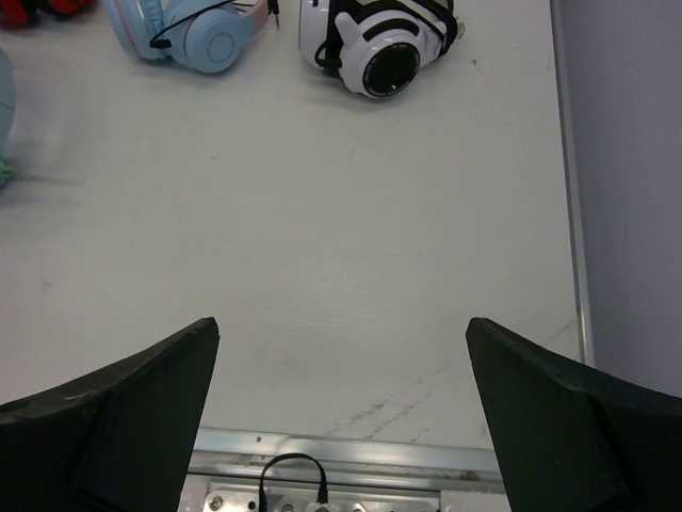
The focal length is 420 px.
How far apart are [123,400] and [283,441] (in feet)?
1.049

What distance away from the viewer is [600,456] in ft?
0.243

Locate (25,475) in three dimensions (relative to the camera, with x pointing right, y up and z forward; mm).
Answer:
(-46, -31, 60)

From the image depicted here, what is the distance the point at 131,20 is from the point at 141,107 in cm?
8.6

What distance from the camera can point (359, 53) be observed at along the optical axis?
1.368 feet

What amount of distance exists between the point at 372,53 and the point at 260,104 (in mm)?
143

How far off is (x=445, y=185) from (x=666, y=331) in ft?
0.821

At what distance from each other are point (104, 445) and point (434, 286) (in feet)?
1.232

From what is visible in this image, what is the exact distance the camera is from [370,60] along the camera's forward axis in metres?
0.417

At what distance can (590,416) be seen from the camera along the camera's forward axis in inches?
3.04

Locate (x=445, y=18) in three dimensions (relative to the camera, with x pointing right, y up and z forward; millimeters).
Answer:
(110, 266, 460)

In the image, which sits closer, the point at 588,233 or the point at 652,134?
the point at 652,134

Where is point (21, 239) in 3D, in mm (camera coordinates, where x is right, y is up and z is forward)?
(-323, 19, 412)

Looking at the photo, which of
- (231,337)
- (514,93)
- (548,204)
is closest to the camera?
(231,337)

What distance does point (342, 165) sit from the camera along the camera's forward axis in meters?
0.462

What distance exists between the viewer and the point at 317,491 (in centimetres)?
36.2

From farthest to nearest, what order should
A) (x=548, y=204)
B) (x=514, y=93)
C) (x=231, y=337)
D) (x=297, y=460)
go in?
(x=514, y=93), (x=548, y=204), (x=231, y=337), (x=297, y=460)

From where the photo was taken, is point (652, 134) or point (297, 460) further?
point (652, 134)

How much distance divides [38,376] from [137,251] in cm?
14.0

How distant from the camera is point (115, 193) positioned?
1.421 feet

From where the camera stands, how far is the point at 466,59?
51.9 cm

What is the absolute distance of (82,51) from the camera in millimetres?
482

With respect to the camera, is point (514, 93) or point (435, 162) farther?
point (514, 93)
